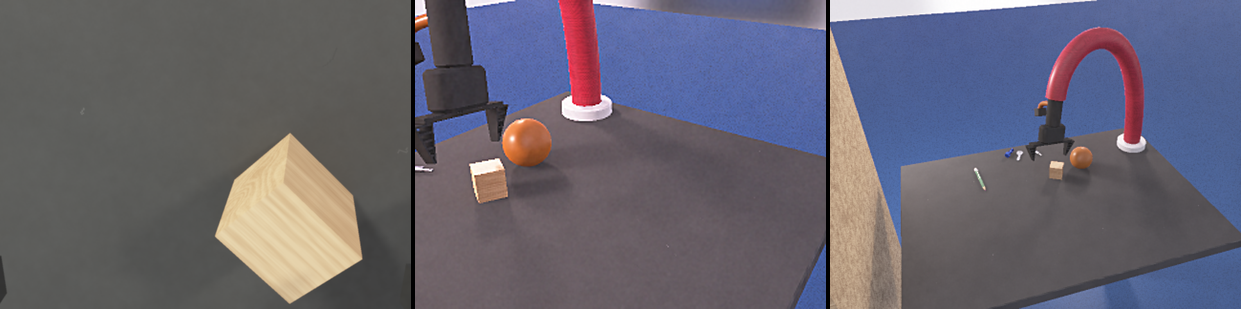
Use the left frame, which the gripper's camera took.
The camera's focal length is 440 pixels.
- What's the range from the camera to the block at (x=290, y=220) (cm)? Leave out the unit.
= 13.4
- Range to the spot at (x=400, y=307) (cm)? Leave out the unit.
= 18.6
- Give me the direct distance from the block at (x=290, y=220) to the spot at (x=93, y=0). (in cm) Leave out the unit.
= 10.5
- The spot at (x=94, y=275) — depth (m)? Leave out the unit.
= 0.219
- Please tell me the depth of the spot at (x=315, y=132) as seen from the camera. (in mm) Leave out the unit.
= 161
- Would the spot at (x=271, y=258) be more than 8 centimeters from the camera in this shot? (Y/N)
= Y
